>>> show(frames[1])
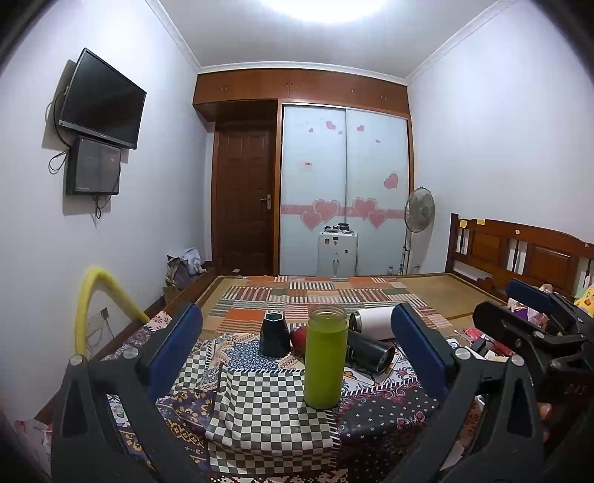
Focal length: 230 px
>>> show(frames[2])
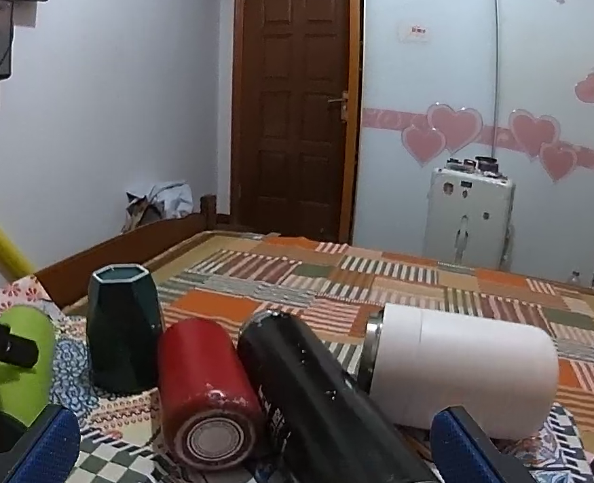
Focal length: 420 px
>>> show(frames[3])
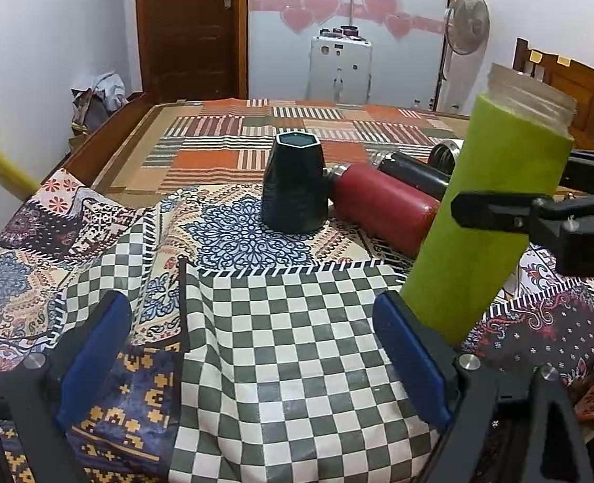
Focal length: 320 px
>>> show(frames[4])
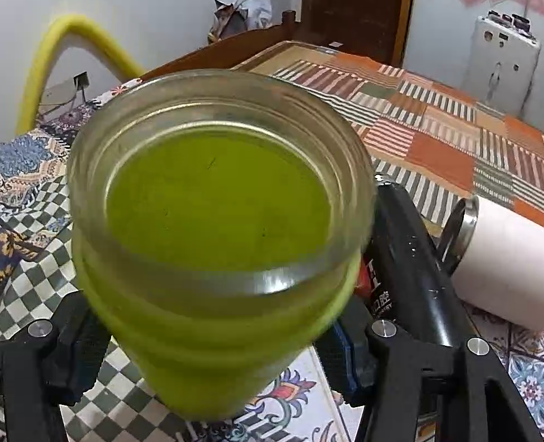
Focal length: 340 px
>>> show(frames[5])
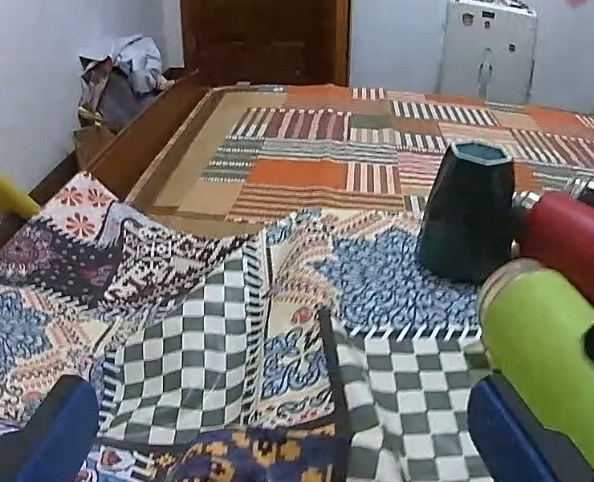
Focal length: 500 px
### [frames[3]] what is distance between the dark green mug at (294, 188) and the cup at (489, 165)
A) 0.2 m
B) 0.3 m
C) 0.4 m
A

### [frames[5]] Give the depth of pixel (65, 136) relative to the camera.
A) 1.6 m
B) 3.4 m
A

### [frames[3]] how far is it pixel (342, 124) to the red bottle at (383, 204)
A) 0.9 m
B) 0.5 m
A

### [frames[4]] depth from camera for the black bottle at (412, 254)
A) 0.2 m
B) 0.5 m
A

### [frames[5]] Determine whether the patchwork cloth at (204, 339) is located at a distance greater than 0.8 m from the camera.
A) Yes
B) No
B

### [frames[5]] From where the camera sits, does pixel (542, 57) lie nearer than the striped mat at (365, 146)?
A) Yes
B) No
B

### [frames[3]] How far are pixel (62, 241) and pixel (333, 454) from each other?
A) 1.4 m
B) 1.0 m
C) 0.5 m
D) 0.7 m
C

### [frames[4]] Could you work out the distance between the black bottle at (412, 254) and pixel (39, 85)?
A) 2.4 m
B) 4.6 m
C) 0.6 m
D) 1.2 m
D

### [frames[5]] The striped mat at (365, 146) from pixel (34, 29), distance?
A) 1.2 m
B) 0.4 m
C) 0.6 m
A

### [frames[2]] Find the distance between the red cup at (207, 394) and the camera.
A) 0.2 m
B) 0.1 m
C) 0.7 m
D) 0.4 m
A

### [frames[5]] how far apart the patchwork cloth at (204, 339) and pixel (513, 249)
0.2 m

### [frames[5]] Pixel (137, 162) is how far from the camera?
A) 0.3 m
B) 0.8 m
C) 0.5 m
B

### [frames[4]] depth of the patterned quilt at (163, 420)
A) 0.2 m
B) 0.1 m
A

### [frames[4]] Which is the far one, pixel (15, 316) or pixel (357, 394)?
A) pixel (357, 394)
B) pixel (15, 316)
B

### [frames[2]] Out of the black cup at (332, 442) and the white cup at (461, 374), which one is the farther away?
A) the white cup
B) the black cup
A

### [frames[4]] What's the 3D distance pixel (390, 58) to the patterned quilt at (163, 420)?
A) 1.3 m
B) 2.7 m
B

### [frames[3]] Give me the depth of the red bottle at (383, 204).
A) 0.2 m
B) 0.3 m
B

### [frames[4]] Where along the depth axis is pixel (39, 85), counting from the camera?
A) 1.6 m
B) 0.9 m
B

